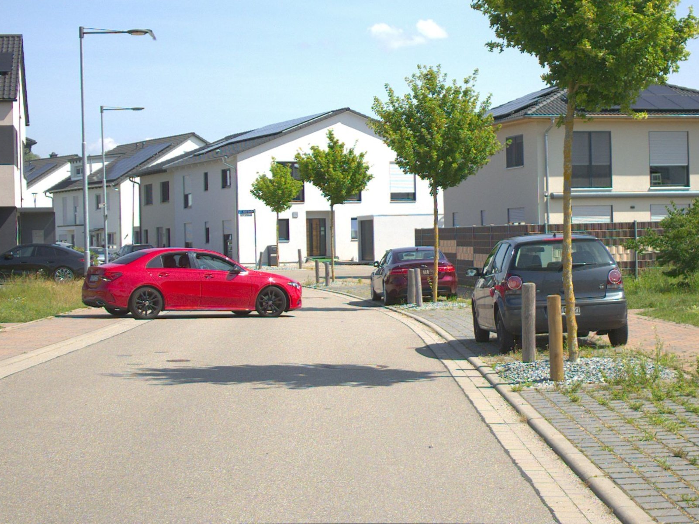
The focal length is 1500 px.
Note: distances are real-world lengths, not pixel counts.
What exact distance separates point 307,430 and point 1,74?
43.7 meters

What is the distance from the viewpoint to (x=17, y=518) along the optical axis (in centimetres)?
811

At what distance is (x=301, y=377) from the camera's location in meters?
16.1

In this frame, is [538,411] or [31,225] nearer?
[538,411]

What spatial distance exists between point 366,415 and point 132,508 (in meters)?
4.48

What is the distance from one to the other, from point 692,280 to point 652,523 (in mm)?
27335

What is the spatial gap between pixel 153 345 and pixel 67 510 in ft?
42.5

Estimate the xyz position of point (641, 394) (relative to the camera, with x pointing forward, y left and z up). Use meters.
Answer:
(13.33, -2.60, -1.17)

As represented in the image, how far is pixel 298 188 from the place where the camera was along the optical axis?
72.5 meters

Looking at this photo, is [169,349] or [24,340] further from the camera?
[24,340]

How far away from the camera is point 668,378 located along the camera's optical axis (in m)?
13.7

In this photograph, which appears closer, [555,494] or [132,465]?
[555,494]

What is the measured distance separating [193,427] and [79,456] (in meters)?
1.73

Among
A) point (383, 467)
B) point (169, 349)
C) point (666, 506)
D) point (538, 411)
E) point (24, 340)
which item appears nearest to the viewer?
point (666, 506)

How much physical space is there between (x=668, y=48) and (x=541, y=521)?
26.7ft

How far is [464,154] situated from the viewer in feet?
112

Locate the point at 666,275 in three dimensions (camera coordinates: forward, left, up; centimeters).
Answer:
(3776, -800, -34)

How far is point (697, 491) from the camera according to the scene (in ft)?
28.2

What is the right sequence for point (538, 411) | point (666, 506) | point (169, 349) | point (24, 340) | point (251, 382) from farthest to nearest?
point (24, 340) > point (169, 349) > point (251, 382) > point (538, 411) > point (666, 506)

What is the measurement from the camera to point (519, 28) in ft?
53.2

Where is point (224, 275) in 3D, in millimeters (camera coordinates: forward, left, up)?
(30155, 2510, -269)

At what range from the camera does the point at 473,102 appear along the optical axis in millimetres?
34730

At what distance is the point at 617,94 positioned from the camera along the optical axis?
15.2 meters
